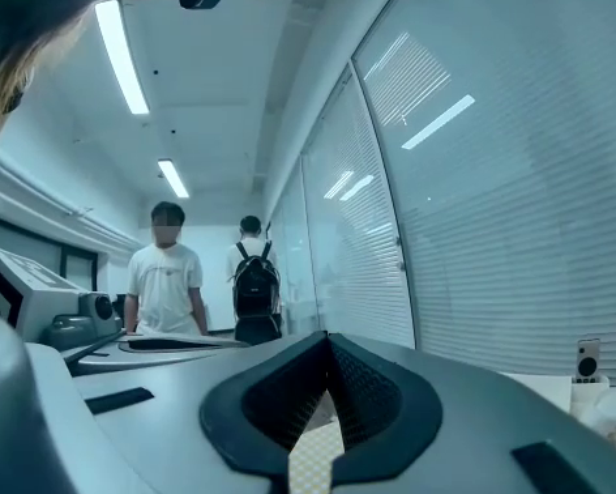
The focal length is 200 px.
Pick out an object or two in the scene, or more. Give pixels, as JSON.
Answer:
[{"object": "white cup", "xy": [610, 401]}]

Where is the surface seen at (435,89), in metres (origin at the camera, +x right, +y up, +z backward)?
(0.446, 0.566, -0.496)

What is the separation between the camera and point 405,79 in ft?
1.995

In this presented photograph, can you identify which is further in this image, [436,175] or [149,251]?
[149,251]

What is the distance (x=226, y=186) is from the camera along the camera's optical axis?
4.398 metres

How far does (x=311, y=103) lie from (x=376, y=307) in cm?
179.4

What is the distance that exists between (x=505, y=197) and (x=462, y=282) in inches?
11.44

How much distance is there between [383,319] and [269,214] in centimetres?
347.0

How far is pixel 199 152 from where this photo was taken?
308.5 cm

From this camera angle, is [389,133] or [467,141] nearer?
[467,141]

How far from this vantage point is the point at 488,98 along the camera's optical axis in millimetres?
336

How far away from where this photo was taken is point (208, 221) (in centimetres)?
438.3

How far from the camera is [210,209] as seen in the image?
4.452m

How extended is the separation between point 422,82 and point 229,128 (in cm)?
297.7

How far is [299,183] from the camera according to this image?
2051mm

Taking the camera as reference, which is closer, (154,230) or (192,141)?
(154,230)

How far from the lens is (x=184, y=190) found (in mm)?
3177

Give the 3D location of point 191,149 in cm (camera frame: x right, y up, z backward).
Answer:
(-206.1, 164.5, -297.4)
